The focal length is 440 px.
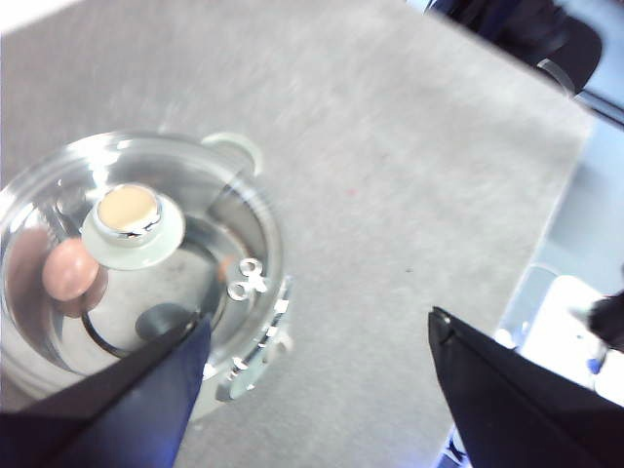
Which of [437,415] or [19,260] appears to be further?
[437,415]

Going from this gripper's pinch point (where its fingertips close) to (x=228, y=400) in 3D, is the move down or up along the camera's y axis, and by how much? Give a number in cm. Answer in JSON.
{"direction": "down", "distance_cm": 11.3}

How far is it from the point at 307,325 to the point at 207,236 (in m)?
0.15

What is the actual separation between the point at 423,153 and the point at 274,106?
0.779 feet

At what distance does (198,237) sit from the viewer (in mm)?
494

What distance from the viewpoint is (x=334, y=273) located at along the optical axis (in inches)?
21.36

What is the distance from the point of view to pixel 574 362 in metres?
0.52

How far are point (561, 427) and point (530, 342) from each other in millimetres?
507

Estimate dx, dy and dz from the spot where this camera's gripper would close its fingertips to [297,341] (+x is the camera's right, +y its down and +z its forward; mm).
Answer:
(-24, 92, 358)

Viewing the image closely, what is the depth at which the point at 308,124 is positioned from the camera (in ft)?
2.18

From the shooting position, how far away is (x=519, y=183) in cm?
68.0

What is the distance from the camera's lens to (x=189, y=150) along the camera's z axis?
0.43m

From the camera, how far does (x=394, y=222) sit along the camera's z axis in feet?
1.97

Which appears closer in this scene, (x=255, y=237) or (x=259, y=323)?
(x=259, y=323)

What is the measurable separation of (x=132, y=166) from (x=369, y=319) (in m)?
0.30

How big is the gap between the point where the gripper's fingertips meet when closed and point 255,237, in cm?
30.4

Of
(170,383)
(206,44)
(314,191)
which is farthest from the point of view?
(206,44)

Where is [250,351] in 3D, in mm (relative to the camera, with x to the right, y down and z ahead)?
(-55, 93, 352)

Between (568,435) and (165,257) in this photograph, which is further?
(165,257)

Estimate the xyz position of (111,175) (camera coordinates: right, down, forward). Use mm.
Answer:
(-194, -55, 416)

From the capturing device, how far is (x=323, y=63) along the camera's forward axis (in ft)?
2.44

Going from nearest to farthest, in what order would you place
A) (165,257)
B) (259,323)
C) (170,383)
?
1. (170,383)
2. (165,257)
3. (259,323)

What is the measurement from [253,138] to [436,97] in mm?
327

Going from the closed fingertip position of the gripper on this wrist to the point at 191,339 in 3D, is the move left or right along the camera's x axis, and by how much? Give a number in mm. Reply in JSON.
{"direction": "left", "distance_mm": 32}

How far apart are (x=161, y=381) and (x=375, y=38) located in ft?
2.68

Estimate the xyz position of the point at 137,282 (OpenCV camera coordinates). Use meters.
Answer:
(-0.195, 0.052, 0.479)

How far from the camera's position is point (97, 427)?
0.08m
